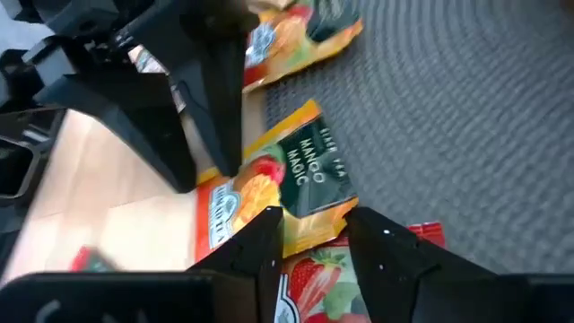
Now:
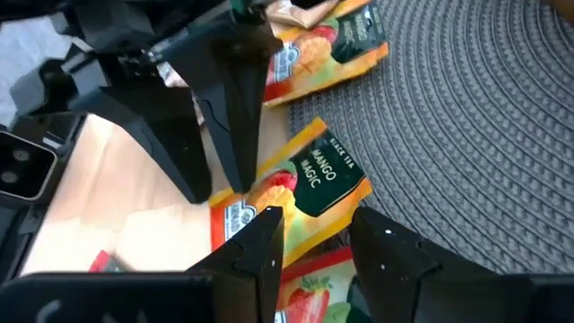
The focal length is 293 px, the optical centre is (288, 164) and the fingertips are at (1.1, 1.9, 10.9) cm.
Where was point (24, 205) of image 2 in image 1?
[7, 204]
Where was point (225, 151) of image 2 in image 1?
[208, 134]
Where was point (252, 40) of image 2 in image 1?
[226, 12]
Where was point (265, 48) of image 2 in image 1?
[242, 21]
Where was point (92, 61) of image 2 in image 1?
[56, 48]
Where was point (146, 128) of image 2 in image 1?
[123, 117]
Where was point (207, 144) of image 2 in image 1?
[189, 133]
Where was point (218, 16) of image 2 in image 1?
out of view
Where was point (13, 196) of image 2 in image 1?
out of view
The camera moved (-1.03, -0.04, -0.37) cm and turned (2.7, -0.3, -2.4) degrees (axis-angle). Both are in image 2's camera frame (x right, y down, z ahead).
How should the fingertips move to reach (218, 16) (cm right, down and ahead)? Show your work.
Same point in image 1: out of view, so can't triangulate
Estimated depth ≈ 12.7 cm
Right of the camera = (x - centre x) · depth / focal length = (218 - 288) · 12.7 / 293 = -3.0 cm
Down from the camera = (y - centre y) · depth / focal length = (16 - 164) · 12.7 / 293 = -6.4 cm
From the fingertips = (right, down, depth) - fingertips = (-3.0, -6.4, 12.7) - (1.1, 1.9, 10.9) = (-4.1, -8.3, 1.8) cm
Is that point where the fingertips would close? no
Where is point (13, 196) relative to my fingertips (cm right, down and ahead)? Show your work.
Same point in image 1: out of view, so can't triangulate
Estimated depth ≈ 20.4 cm
Right of the camera ≈ -19.4 cm
Down from the camera ≈ 2.3 cm
From the fingertips = (right, down, depth) - fingertips = (-19.4, 2.3, 20.4) - (1.1, 1.9, 10.9) = (-20.5, 0.4, 9.5) cm
Is that point where the fingertips would close? no
